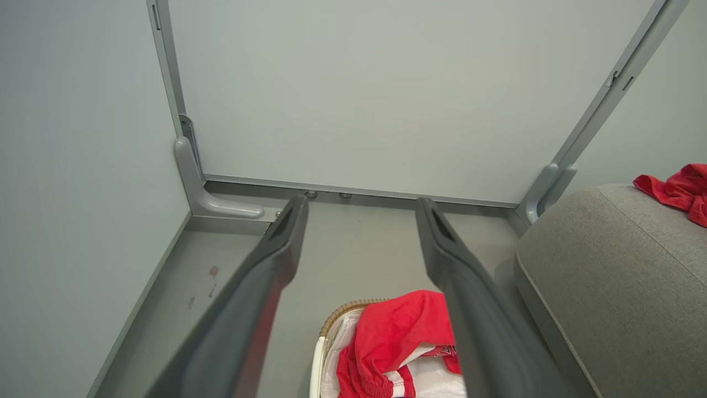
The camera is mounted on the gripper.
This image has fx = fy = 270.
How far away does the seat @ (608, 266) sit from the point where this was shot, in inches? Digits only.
16.0
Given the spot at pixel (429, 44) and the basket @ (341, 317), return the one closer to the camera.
basket @ (341, 317)
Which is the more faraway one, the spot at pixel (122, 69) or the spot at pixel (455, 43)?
spot at pixel (455, 43)
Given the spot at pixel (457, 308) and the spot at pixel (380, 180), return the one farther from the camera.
spot at pixel (380, 180)
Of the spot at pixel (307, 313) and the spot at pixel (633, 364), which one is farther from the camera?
spot at pixel (307, 313)
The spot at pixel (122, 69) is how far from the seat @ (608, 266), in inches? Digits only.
29.9
